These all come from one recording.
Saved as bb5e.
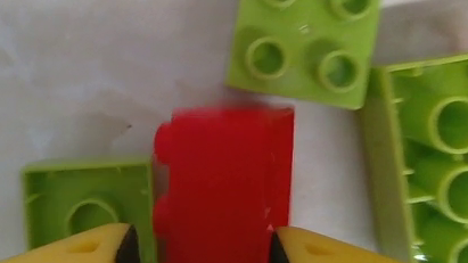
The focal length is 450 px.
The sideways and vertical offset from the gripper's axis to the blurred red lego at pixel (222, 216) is 0.3 cm right and 1.8 cm up.
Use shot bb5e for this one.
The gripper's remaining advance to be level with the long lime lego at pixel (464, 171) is 1.6 cm.
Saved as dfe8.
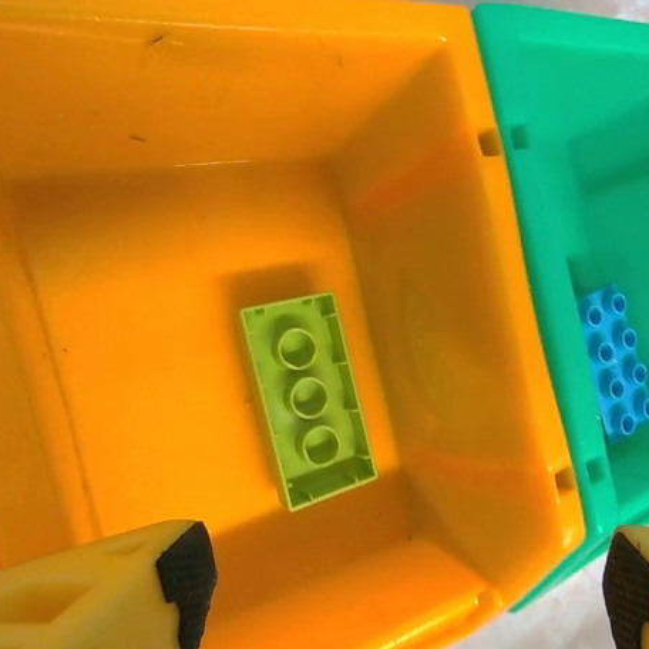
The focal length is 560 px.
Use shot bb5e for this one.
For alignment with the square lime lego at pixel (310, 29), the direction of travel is right.
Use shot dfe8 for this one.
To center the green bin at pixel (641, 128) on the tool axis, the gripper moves 9.0 cm right and 5.3 cm up.
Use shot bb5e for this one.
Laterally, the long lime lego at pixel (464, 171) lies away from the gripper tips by 6.1 cm right.
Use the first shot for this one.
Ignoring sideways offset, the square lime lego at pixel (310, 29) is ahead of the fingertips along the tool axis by 2.6 cm.
